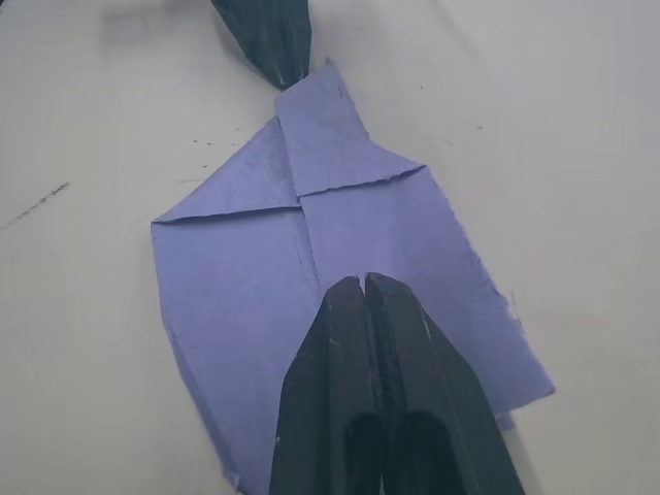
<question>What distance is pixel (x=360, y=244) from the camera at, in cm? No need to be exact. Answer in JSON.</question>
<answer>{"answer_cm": 11}</answer>
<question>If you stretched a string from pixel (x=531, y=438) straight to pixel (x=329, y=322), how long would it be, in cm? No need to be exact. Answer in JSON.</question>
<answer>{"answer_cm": 6}</answer>
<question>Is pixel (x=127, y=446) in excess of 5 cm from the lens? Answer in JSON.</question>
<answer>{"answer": true}</answer>
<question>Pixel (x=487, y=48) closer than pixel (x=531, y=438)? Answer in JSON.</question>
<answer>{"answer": false}</answer>
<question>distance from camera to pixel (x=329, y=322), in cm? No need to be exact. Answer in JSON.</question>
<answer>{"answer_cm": 7}</answer>
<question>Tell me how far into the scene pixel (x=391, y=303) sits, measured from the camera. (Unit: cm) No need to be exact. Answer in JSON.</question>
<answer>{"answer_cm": 8}</answer>
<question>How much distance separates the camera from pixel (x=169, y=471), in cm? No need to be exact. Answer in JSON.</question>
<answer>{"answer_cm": 8}</answer>
